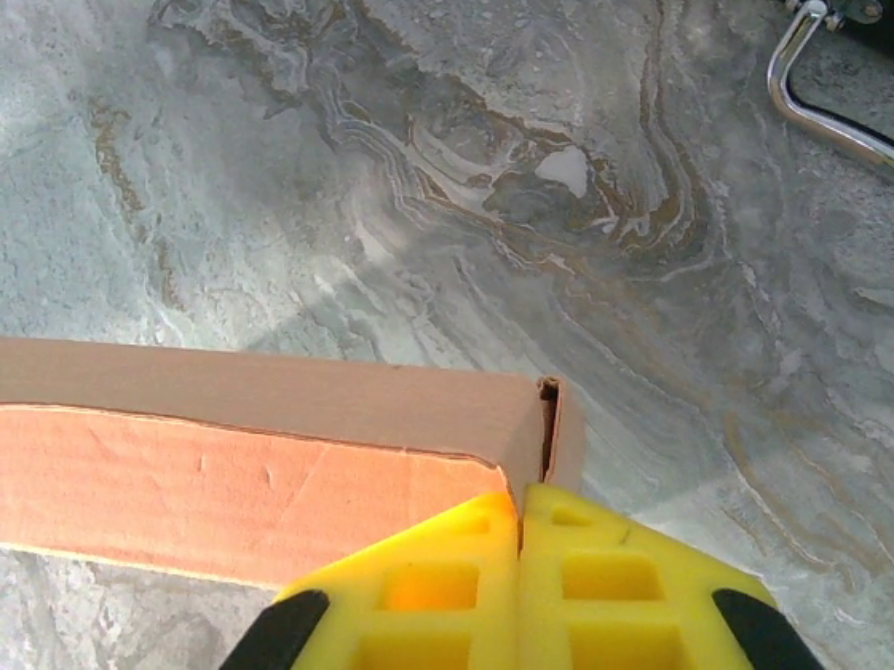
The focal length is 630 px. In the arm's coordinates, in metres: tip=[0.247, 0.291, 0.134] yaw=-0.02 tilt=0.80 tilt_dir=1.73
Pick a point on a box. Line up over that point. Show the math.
Box: at (249, 469)
Going straight down, the gripper lands at: (587, 516)
Offset right in the image ≈ -0.038 m
Offset up in the image ≈ 0.008 m
Image right, in the arm's axes = (cos(yaw), sin(yaw)) = (cos(-0.02), sin(-0.02)) = (1.000, -0.020)
Image up, in the arm's axes = (-sin(yaw), cos(yaw)) = (0.020, 1.000)
Move = offset right * image right + offset up * image up = -0.038 * (1.000, -0.020) + 0.008 * (0.020, 1.000) = (-0.038, 0.009) m
Target = tip + move = (0.247, 0.291) + (-0.038, 0.009) = (0.209, 0.300) m
Length of the move = sqrt((-0.038)^2 + 0.009^2) = 0.039 m
Lined up to begin with (within 0.02 m)? 0.039 >= 0.02, so no
